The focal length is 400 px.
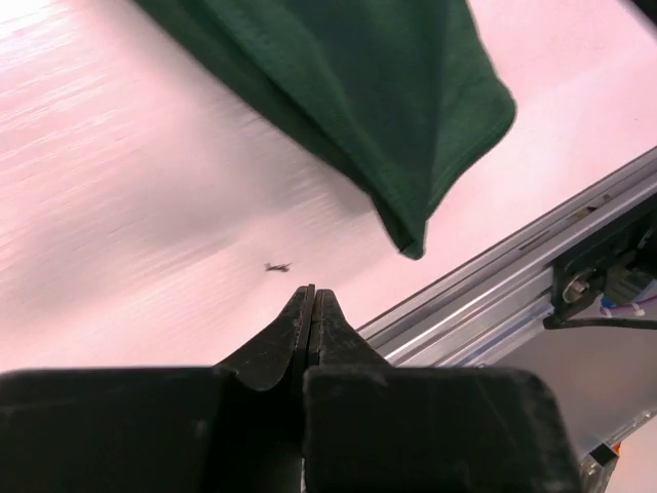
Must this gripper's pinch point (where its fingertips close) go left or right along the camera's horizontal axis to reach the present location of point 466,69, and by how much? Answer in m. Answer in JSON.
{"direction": "right", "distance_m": 0.061}

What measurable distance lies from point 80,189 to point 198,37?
6.8cm

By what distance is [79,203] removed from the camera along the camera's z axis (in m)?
0.144

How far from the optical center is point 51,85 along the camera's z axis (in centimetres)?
12.3

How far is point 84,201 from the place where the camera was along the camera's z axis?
0.472ft

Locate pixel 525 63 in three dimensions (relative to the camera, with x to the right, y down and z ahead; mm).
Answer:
(96, -94, 198)

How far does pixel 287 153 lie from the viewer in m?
0.168

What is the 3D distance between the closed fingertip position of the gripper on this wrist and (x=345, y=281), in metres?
0.072

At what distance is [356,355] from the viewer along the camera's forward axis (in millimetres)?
84

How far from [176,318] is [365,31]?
0.144m

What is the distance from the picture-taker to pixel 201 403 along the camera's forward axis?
33mm

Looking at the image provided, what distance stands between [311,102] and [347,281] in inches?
4.36

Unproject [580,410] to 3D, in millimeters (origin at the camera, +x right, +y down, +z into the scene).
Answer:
(315, 200, 503)

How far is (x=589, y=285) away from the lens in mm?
325

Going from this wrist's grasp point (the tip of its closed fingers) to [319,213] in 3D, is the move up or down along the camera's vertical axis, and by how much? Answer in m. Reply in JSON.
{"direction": "up", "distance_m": 0.035}

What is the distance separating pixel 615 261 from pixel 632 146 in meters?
0.100

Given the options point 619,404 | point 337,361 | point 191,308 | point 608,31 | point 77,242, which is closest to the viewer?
point 337,361

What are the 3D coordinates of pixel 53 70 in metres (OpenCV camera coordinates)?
(-0.085, -0.056, 0.122)

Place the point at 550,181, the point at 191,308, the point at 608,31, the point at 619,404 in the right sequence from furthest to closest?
the point at 619,404 → the point at 550,181 → the point at 608,31 → the point at 191,308

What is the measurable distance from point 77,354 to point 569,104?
28.2 centimetres

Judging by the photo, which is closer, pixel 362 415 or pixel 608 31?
pixel 362 415

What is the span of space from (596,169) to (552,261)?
7.2 centimetres

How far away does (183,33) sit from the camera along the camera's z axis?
0.123 m

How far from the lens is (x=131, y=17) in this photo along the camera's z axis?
0.405 ft

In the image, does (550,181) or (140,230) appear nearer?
(140,230)

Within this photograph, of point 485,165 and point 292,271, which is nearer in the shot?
point 292,271

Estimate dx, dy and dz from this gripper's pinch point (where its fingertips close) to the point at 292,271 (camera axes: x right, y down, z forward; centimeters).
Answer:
(-1.4, -0.7, 5.2)
